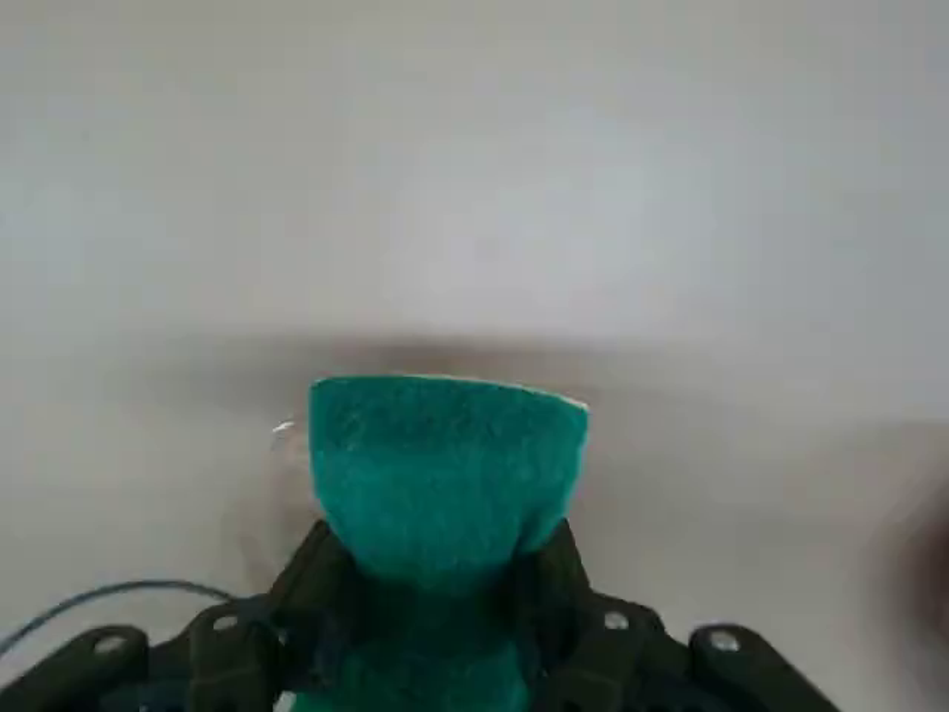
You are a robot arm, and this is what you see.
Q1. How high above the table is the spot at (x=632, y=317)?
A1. 0.000 meters.

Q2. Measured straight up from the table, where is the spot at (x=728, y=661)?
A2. 0.120 meters.

